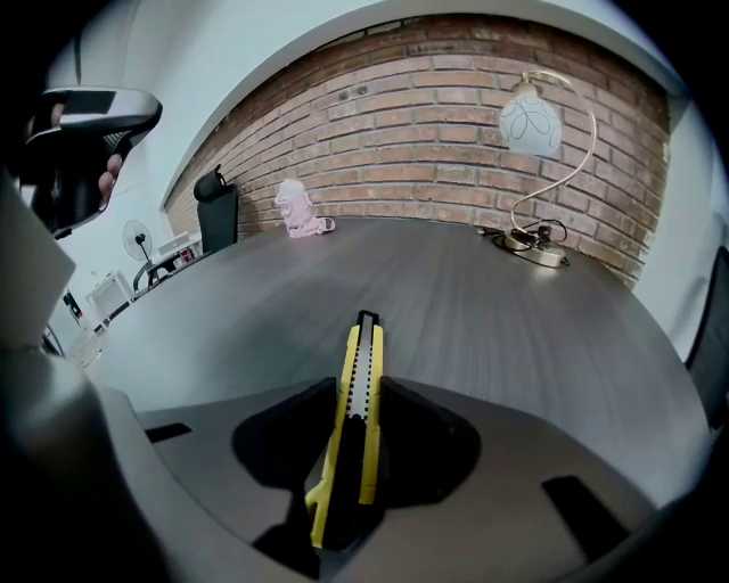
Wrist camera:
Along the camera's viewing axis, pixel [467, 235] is 37.9 cm out.
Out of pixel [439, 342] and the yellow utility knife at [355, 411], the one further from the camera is pixel [439, 342].
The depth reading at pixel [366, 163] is 48.7 cm.
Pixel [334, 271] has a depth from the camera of 26.4 cm.
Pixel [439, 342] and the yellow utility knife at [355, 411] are 9.0 cm apart.
